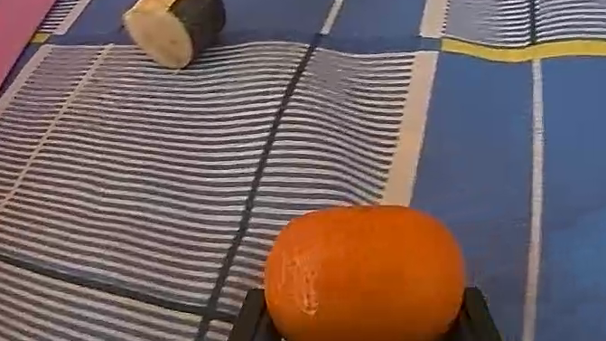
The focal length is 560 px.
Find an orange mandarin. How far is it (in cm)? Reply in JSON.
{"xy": [364, 286], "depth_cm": 9.8}
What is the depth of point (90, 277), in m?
0.143
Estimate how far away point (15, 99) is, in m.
0.204
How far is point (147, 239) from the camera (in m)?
0.151
